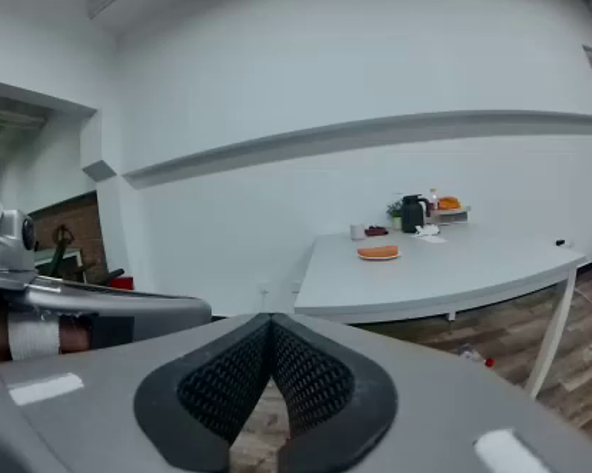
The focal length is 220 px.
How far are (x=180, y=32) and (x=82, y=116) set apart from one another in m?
1.25

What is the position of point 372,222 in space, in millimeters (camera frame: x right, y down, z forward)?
(524, -89, 1453)

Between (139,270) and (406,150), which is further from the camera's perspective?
(139,270)

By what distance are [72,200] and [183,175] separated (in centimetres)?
183.2

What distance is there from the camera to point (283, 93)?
1224 mm

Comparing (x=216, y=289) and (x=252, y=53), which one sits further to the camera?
(x=216, y=289)

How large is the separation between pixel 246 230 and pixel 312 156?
731 mm

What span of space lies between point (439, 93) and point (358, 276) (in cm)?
129.1

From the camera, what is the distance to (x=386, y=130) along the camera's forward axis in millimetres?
1304

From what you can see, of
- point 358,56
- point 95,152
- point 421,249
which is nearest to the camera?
point 421,249

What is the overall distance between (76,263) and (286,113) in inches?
124.08

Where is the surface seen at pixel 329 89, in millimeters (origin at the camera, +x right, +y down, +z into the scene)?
(234, -925, 1179)

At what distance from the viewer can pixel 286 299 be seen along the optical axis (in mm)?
1673

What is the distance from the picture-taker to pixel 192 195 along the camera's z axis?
1615 mm

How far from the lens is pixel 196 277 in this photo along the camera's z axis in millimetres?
1774

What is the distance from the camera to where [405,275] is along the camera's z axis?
2.255ft

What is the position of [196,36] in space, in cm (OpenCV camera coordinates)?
(-79.0, -161.7, 119.2)

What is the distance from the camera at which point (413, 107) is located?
3.696ft

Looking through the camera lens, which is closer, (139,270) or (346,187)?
(346,187)

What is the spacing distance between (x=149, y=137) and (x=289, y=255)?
4.955 feet

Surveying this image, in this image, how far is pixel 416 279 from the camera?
2.094 feet

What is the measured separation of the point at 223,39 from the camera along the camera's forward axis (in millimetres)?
1178

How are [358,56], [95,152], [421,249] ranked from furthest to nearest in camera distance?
1. [95,152]
2. [358,56]
3. [421,249]
